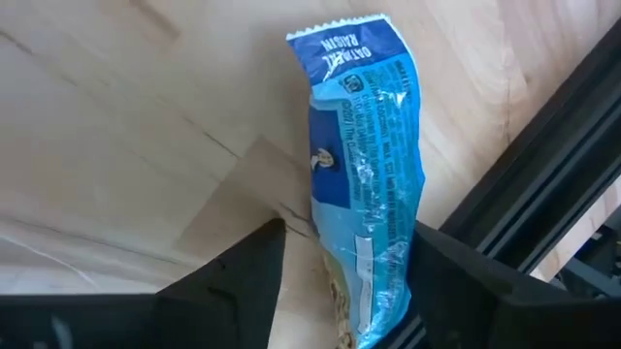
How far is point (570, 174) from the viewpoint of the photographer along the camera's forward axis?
157mm

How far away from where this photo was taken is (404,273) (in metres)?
0.10

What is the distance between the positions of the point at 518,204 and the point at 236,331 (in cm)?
14.3

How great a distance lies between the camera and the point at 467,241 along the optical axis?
0.15 meters

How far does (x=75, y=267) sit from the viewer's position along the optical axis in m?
0.08

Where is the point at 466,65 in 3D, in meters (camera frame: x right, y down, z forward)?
(0.057, -0.041, 0.116)

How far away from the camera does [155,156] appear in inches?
3.18

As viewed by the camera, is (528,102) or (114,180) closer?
(114,180)

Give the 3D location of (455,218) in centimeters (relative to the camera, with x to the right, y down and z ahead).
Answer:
(7.0, 2.1, 15.3)

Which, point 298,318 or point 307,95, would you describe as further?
point 298,318

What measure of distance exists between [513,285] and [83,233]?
0.10m

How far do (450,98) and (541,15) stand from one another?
0.05 m

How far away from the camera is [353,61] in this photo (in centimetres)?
7.2

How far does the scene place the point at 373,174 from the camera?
79 mm

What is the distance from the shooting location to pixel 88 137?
7.2cm

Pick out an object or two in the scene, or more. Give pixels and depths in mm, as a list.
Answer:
- blue oatmeal raisin bar (366, 174): 79 mm

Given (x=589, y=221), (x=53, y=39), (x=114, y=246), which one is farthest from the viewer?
(x=589, y=221)

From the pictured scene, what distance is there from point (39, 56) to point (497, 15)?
0.14 meters
